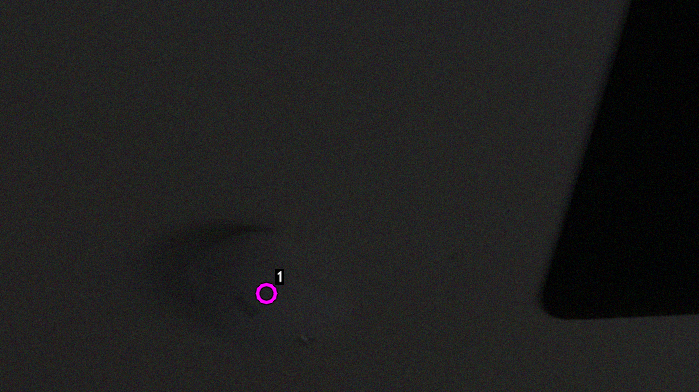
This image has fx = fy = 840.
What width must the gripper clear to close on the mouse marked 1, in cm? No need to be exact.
8
